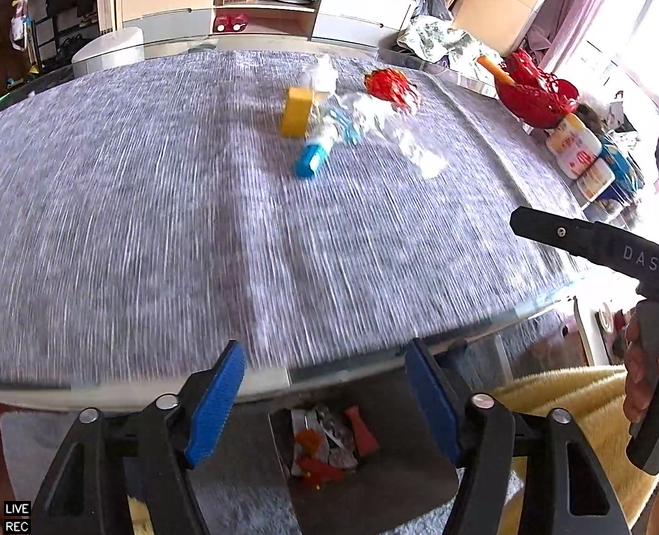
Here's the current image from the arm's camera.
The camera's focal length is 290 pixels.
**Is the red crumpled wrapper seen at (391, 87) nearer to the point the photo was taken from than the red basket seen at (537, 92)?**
Yes.

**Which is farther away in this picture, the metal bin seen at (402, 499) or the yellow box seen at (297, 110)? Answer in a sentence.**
The metal bin is more distant.

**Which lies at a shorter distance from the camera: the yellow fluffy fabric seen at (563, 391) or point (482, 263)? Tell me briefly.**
Should be point (482, 263).

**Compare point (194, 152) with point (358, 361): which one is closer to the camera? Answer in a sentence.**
Point (358, 361) is in front.

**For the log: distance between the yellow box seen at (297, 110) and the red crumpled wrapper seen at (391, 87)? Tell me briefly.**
Close to 13.4 centimeters.

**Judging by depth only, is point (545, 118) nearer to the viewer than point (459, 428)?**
No.

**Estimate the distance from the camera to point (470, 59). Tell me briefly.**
118.9 centimeters, roughly.

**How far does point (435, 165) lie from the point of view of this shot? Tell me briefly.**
Maybe 25.8 centimeters.

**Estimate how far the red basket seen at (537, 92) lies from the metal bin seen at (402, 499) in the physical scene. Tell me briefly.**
~71.6 centimeters

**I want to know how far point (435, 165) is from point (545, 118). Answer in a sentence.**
The distance is about 42.5 centimeters.

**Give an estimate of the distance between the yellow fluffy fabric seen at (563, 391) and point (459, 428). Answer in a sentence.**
I get 44.0 centimeters.

